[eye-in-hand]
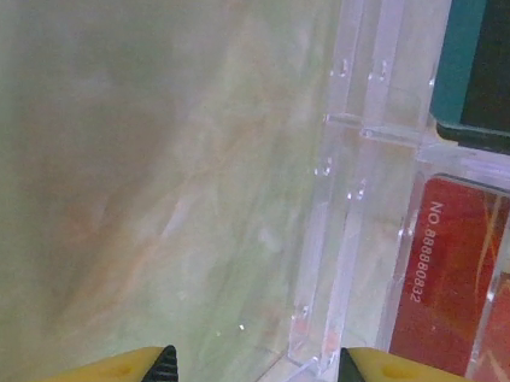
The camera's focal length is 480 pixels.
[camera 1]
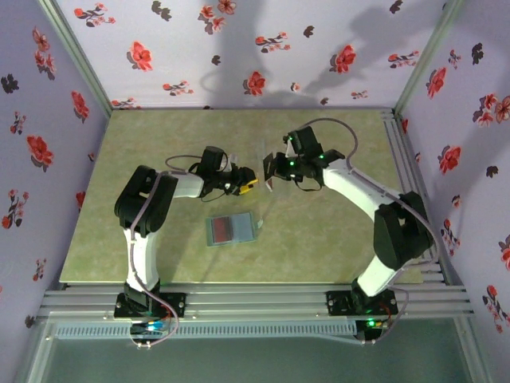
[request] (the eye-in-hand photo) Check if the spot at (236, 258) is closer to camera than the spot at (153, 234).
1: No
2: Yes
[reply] 1
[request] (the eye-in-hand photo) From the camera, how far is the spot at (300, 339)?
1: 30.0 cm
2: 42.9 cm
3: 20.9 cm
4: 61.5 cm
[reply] 3
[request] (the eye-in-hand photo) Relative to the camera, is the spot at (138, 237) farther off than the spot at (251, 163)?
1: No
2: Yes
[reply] 1
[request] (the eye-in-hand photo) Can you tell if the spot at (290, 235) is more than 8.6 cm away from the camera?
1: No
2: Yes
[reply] 2
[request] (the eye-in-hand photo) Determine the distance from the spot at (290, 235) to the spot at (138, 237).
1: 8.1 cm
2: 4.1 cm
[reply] 1
